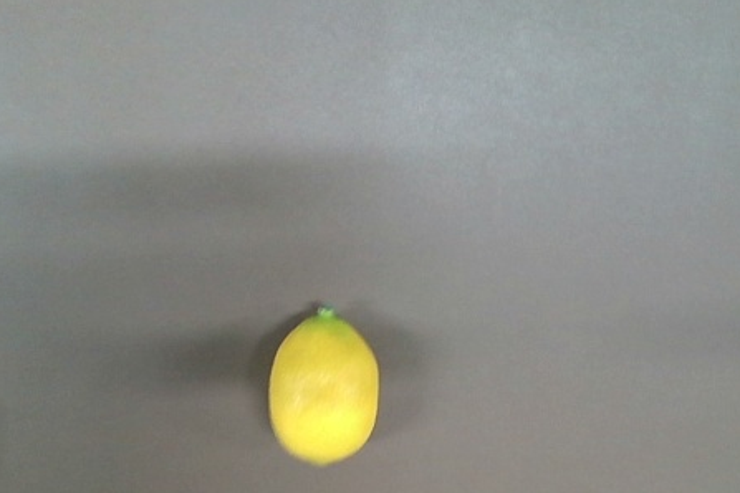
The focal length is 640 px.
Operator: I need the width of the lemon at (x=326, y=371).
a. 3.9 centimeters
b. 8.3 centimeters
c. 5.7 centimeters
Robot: c
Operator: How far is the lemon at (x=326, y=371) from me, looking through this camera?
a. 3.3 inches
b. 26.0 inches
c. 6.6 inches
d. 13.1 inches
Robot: d
